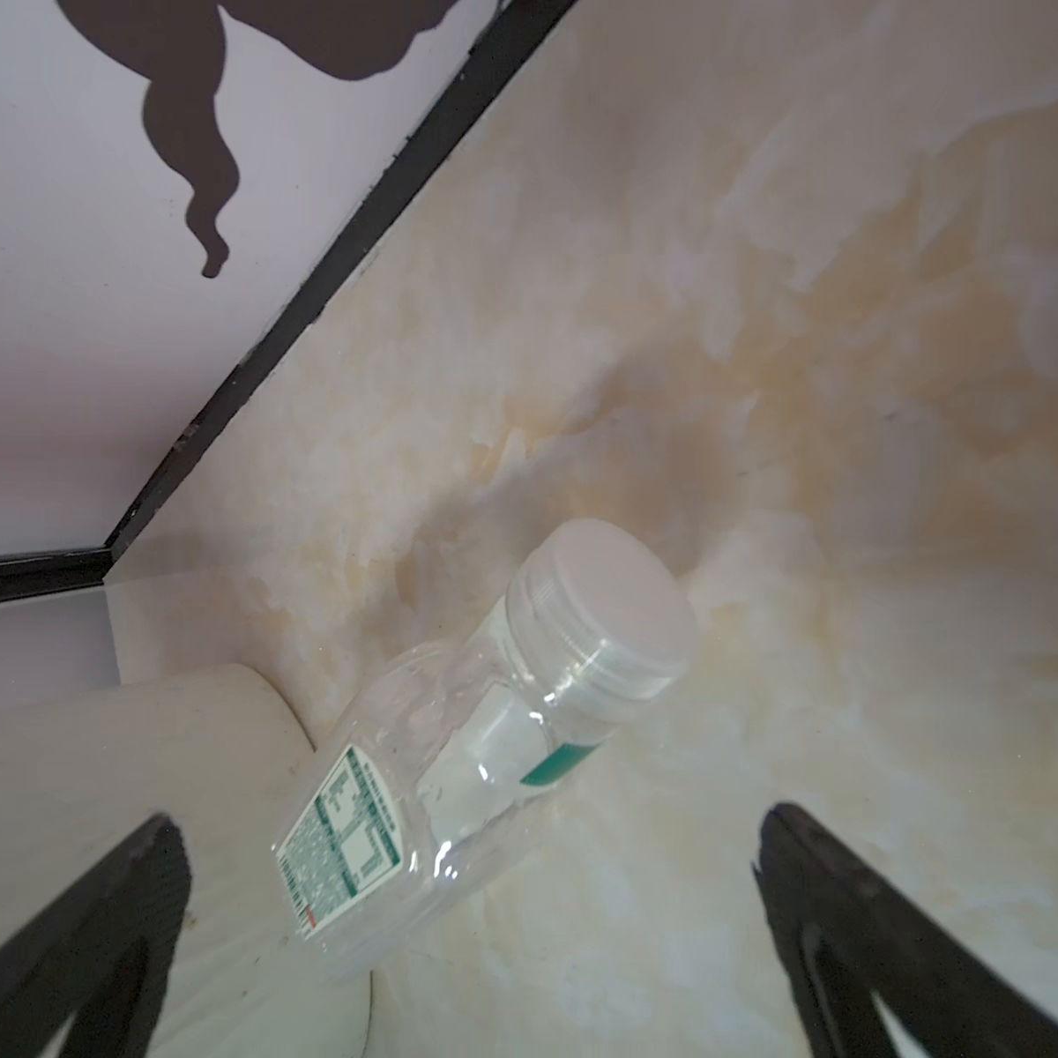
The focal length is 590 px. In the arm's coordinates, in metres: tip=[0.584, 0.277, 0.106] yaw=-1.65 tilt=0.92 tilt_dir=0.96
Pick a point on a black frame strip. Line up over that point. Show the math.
Black frame strip: pixel (457, 100)
Where the gripper would land: (708, 705)
Offset right in the image ≈ -0.096 m
Offset up in the image ≈ 0.179 m
Image right, in the arm's axes = (cos(yaw), sin(yaw)) = (cos(-1.65), sin(-1.65)) = (-0.079, -0.997)
Image up, in the arm's axes = (-sin(yaw), cos(yaw)) = (0.997, -0.079)
Move = offset right * image right + offset up * image up = -0.096 * (-0.079, -0.997) + 0.179 * (0.997, -0.079) = (0.186, 0.082) m
Target = tip + move = (0.584, 0.277) + (0.186, 0.082) = (0.770, 0.359) m
Length of the move = sqrt(0.186^2 + 0.082^2) = 0.203 m
Lined up before the move (within 0.02 m)? 0.203 >= 0.02, so no
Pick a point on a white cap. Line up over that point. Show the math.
White cap: pixel (598, 607)
Where the gripper would land: (708, 705)
Offset right in the image ≈ -0.001 m
Offset up in the image ≈ 0.029 m
Image right, in the arm's axes = (cos(yaw), sin(yaw)) = (cos(-1.65), sin(-1.65)) = (-0.079, -0.997)
Image up, in the arm's axes = (-sin(yaw), cos(yaw)) = (0.997, -0.079)
Move = offset right * image right + offset up * image up = -0.001 * (-0.079, -0.997) + 0.029 * (0.997, -0.079) = (0.029, -0.001) m
Target = tip + move = (0.584, 0.277) + (0.029, -0.001) = (0.613, 0.276) m
Length of the move = sqrt(0.029^2 + (-0.001)^2) = 0.029 m
Lined up before the move (within 0.02 m)? 0.029 >= 0.02, so no
